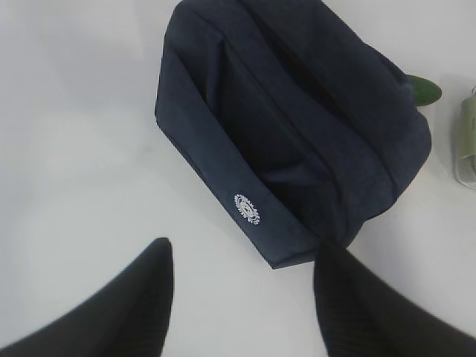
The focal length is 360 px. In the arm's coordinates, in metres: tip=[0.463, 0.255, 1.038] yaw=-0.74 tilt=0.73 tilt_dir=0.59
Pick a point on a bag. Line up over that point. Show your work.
Bag: pixel (297, 126)
Going straight down, the gripper lands at: (184, 282)
Gap right in the picture ~ 0.051 m
Gap up in the picture ~ 0.090 m
Picture right, in the arm's axes = (cos(yaw), sin(yaw)) = (cos(-0.74), sin(-0.74)) = (0.738, -0.674)
Picture up, in the arm's axes = (-sin(yaw), cos(yaw)) = (0.674, 0.738)
Move = gap right * picture right + gap up * picture up = 0.051 * (0.738, -0.674) + 0.090 * (0.674, 0.738) = (0.098, 0.032) m
Goal = tip + move = (0.463, 0.255) + (0.098, 0.032) = (0.561, 0.287) m
Length of the move = sqrt(0.098**2 + 0.032**2) = 0.103 m
Lined up already (within 0.02 m)? 0.103 >= 0.02, so no
